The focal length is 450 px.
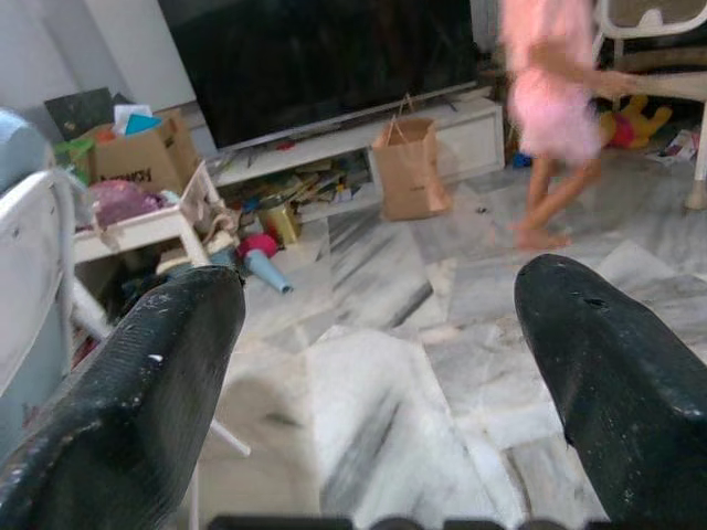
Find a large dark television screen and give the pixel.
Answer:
(319, 54)

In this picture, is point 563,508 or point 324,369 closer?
point 563,508

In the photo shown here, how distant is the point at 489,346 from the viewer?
3.731ft

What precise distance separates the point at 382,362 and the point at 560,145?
2.299 ft

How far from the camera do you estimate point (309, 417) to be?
1081 mm

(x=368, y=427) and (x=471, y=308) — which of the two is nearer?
(x=368, y=427)

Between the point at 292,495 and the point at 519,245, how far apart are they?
3.309ft

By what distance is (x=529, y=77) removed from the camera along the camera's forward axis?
104.9cm

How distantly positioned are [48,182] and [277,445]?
2.397 ft

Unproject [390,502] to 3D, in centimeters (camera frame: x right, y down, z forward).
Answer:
(6.8, 46.4, 87.2)

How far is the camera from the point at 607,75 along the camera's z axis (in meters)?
1.010

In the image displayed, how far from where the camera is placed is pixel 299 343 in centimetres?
131.2

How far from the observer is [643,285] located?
1201 mm

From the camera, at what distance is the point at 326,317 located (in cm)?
138.5

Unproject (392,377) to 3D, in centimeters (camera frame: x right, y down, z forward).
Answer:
(9.3, 28.3, 112.7)

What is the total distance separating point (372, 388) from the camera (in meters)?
1.114

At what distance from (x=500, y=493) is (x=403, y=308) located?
591 mm

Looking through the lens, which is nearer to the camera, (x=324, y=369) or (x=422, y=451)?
(x=422, y=451)

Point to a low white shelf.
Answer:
(365, 138)
